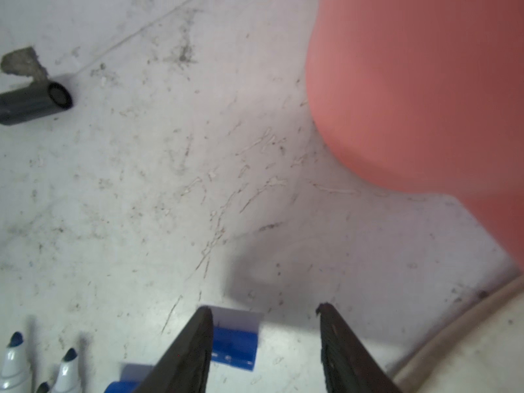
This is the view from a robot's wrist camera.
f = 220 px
(1) As seen in the frame, should the black cap @ (27, 102) be carried up or down to reach the blue pen cap @ (235, 343)? Answer in JSON.
Solution: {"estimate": "down"}
(2) Quick check: is the black cap @ (27, 102) to the left of the end effector? Answer in JSON.
Solution: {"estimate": true}
(3) relative to the black cap @ (27, 102), is the blue pen cap @ (235, 343) left or right in the picture? Answer in JSON.
Solution: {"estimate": "right"}
